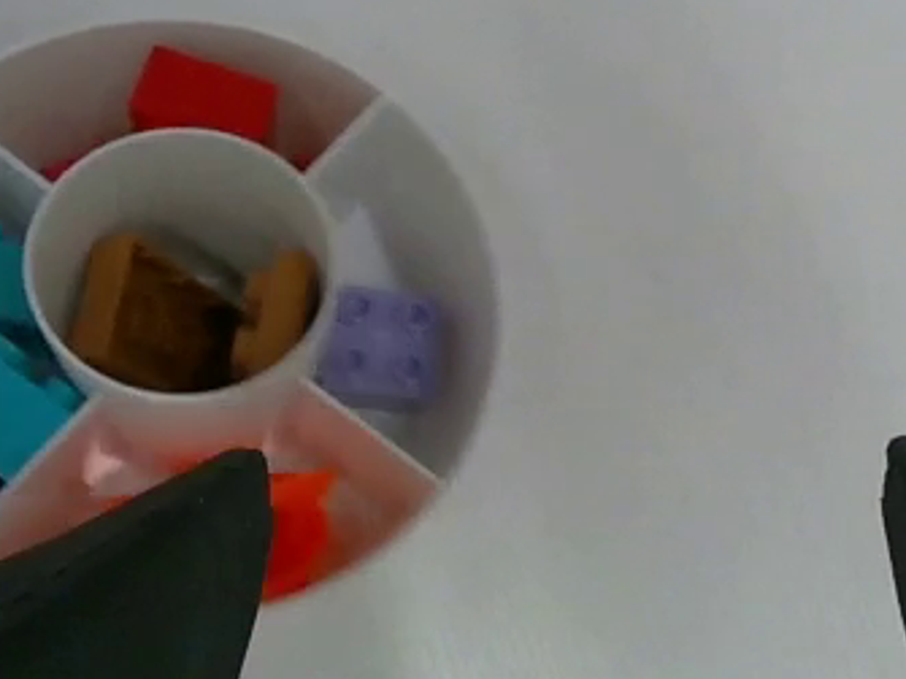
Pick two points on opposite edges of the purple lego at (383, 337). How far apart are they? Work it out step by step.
Physical size: about 3.1 cm
Opposite edges: (376, 405), (388, 290)
Size in the image = sqrt((388 - 376)^2 + (405 - 290)^2) = 116 px
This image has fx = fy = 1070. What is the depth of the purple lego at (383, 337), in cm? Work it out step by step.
Depth = focal length * physical size / size in the image = 1070 * 3.1 / 116 = 28.6 cm
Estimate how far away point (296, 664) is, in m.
0.318
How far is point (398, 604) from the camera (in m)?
0.332
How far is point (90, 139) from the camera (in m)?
0.279
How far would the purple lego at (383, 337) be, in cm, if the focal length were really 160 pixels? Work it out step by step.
Depth = focal length * physical size / size in the image = 160 * 3.1 / 116 = 4.3 cm
